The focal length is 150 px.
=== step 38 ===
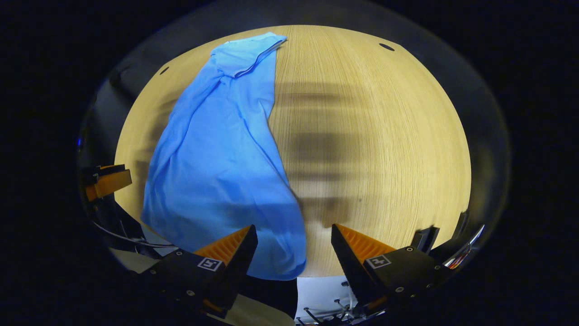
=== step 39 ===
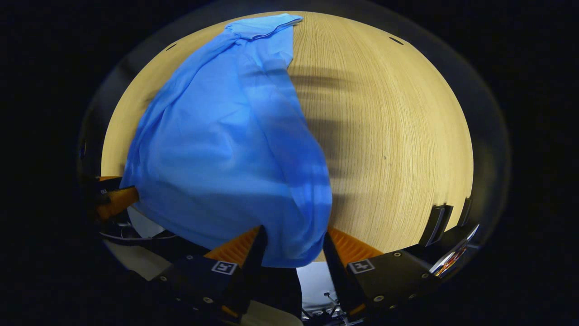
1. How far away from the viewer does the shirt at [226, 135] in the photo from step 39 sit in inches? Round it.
5
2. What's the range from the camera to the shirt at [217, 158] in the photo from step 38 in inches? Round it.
7
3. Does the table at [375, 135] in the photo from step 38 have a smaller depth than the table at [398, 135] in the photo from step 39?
no
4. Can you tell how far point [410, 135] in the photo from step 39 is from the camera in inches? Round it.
5
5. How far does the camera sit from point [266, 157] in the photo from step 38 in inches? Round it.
7
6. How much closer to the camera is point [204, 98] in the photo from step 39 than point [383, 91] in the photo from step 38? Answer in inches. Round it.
2
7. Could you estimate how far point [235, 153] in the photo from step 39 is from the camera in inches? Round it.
5
